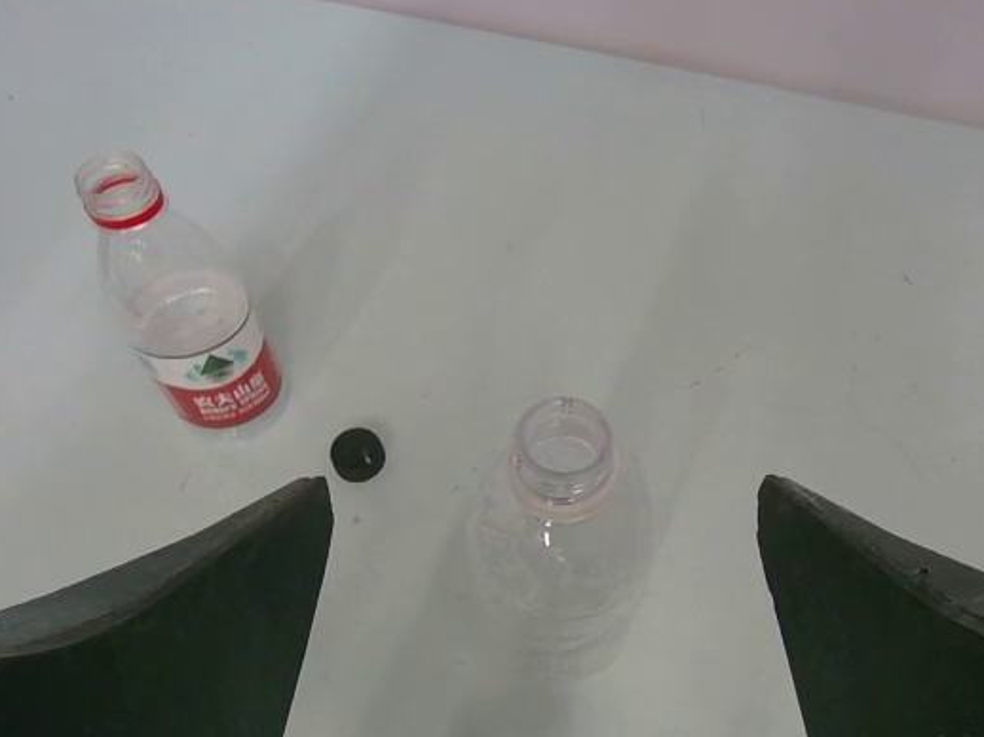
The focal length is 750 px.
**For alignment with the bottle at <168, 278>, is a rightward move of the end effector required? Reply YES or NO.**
NO

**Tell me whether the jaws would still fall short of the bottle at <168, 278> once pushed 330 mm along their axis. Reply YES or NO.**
NO

